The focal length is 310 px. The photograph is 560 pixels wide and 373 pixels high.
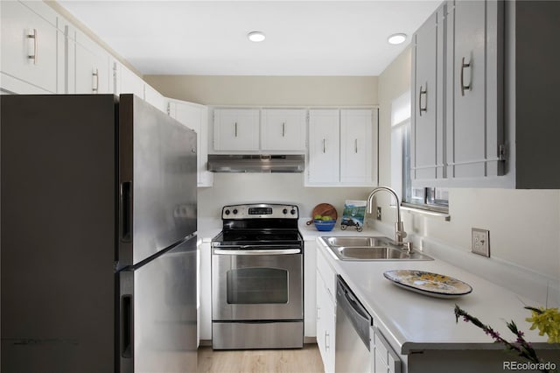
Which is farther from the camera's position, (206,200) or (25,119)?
(206,200)

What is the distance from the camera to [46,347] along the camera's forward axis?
3.30 feet

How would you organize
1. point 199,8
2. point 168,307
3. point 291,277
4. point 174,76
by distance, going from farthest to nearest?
1. point 174,76
2. point 291,277
3. point 199,8
4. point 168,307

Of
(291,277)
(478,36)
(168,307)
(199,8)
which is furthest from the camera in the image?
(291,277)

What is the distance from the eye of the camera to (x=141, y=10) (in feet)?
6.06

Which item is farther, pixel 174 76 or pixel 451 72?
pixel 174 76

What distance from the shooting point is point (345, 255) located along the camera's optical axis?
2.07m

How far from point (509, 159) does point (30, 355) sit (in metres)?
1.60

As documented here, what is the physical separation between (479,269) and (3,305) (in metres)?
1.88

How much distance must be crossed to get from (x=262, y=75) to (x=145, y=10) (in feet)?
4.35

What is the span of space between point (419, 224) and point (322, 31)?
4.87 feet

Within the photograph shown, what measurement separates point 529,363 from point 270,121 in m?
2.47

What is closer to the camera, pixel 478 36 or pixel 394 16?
pixel 478 36

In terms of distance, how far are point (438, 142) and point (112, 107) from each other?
1.20 meters

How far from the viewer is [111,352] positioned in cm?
100

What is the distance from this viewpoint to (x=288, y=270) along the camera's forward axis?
2.47 m

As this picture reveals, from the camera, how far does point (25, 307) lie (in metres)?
1.00

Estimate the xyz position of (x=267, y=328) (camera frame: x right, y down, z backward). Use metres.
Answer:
(-0.10, 1.15, -2.48)

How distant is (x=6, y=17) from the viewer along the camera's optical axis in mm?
1139

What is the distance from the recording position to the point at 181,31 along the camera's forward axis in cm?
212

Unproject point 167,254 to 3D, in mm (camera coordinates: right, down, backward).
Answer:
(-480, 289, -1302)

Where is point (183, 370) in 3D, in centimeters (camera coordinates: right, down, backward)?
(-48, 91, -151)

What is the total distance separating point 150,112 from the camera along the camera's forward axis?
112 centimetres
